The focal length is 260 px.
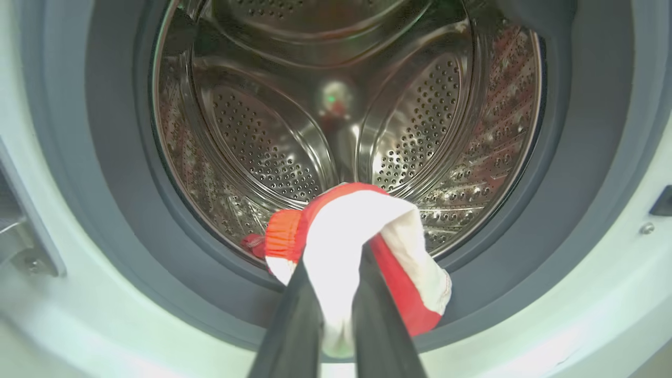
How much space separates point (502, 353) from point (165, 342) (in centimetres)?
27.6

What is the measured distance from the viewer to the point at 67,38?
0.105 meters

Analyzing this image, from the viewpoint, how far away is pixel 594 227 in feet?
0.492

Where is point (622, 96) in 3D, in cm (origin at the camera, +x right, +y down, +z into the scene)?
(13.9, -5.3, 11.8)

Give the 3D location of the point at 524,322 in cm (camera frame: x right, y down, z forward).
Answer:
(14.9, 9.5, 20.1)

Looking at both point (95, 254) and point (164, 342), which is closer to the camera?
point (95, 254)

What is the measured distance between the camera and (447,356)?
0.220 meters

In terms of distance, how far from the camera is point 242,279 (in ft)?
0.774

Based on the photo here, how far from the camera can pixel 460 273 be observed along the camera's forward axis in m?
0.213

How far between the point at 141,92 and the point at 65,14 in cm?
7.5

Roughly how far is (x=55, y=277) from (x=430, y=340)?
26.8 centimetres

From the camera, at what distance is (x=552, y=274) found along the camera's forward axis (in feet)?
0.549

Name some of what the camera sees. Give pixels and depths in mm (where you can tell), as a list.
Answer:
- washing machine (604, 300): 185 mm
- clothes (348, 221)

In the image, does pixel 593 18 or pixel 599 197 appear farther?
pixel 599 197

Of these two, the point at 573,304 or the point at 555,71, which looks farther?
the point at 573,304

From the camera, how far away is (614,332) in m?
0.186

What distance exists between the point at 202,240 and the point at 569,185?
0.902 feet

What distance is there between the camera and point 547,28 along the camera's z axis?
12.7cm
